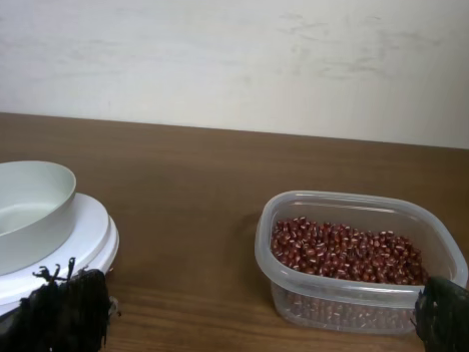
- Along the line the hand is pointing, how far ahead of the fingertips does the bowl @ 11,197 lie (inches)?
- ~8.0 inches.
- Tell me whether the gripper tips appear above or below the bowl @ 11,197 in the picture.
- Below.
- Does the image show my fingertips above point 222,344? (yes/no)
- Yes.
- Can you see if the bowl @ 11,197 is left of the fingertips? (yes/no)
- Yes.
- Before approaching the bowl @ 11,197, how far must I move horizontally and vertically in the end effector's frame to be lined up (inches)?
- 9.9 inches left, then 3.3 inches down.
